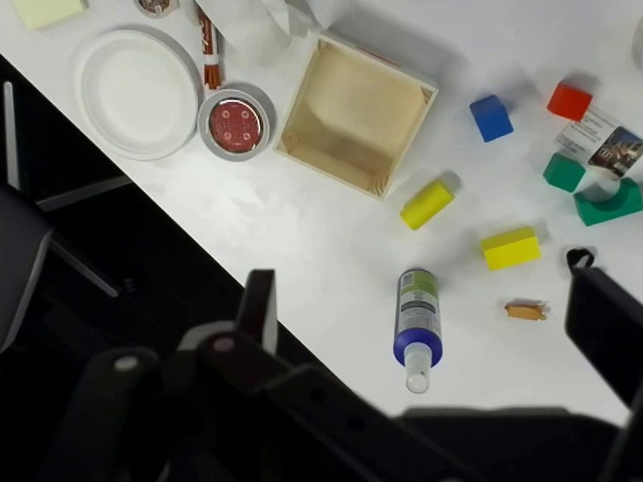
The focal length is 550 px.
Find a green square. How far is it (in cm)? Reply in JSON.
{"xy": [564, 172], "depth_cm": 57.6}
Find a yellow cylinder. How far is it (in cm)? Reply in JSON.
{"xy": [427, 204], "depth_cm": 62.0}
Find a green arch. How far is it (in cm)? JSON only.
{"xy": [615, 208], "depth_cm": 58.1}
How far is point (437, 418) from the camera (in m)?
0.10
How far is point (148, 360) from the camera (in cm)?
11.0
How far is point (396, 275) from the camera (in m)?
0.69
